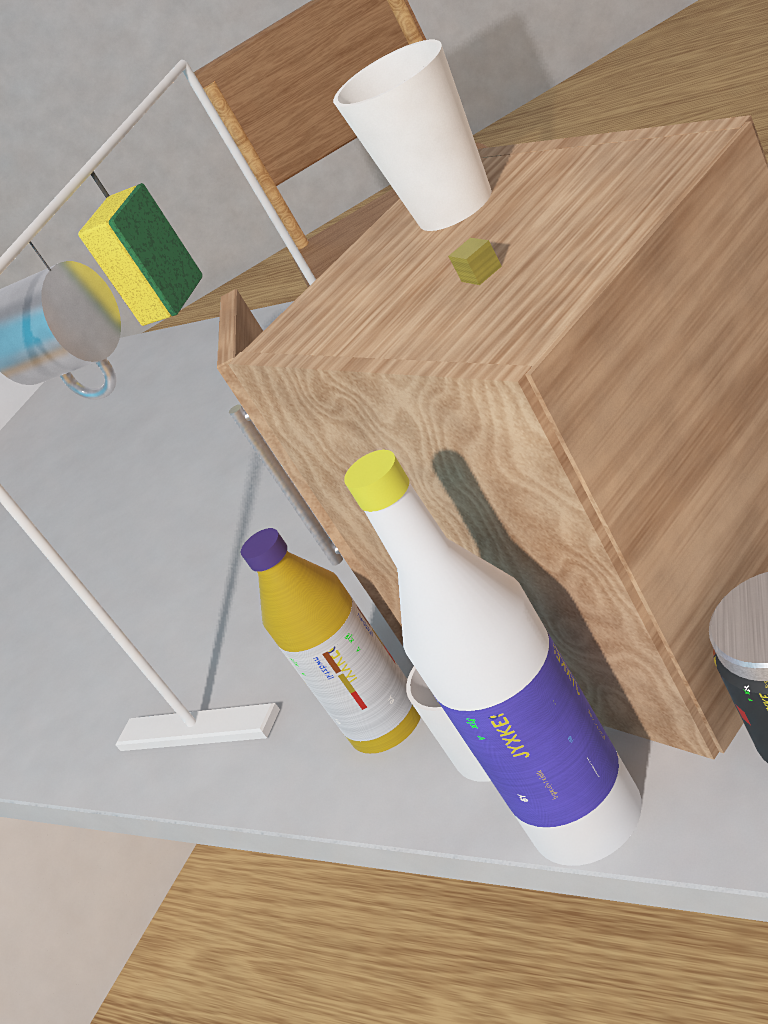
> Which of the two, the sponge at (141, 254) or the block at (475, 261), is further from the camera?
The sponge
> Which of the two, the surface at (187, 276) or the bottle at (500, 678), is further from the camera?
The surface at (187, 276)
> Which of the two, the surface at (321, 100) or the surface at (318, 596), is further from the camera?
The surface at (321, 100)
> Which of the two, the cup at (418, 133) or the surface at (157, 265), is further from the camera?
The surface at (157, 265)
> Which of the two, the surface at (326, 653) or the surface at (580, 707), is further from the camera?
The surface at (326, 653)
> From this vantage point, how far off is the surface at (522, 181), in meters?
~0.857 m
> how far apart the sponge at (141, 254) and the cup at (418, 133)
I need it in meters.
~0.347 m
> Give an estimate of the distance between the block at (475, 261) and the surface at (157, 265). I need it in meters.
~0.414 m
